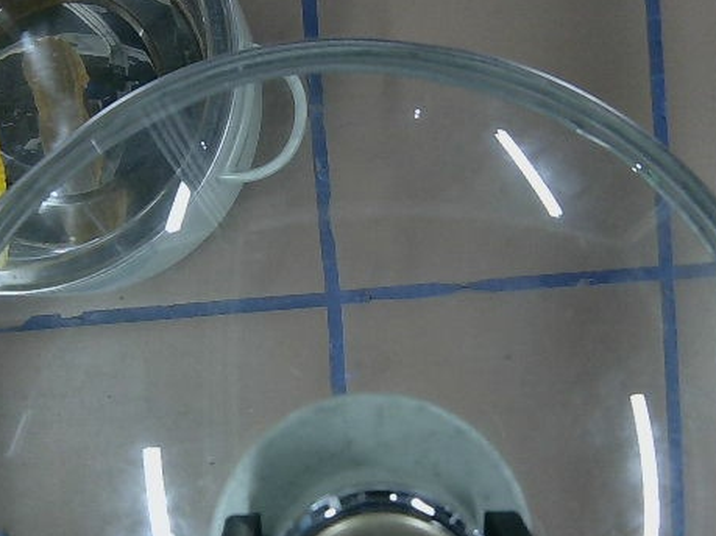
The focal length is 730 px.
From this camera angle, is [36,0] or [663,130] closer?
[36,0]

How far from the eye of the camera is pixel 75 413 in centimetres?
49.3

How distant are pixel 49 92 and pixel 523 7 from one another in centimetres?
32.1

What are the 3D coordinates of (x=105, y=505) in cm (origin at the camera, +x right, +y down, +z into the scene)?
(-17.7, 16.7, 49.6)

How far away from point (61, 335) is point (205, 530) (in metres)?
0.170

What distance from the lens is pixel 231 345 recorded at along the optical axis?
50.0cm

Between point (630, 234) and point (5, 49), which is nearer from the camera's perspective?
point (5, 49)

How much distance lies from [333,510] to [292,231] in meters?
0.379

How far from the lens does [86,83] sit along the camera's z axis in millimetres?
456

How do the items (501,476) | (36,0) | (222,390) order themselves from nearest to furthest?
(501,476)
(36,0)
(222,390)

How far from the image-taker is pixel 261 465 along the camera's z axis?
0.153 m

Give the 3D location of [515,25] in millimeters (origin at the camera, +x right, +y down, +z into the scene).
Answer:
(108, -167, 511)

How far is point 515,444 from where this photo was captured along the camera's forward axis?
20.35 inches

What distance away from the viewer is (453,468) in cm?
15.3

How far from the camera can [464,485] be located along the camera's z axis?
0.152 metres

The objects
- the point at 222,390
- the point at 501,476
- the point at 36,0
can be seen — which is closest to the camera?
the point at 501,476

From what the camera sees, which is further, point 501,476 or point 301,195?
point 301,195

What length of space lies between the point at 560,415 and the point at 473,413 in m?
0.062

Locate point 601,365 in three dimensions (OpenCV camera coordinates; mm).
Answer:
(171, 69, 520)

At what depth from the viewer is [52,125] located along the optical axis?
1.489 ft

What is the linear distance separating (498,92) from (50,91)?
1.153 ft

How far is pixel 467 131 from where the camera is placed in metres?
0.510

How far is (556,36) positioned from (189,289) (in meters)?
0.307
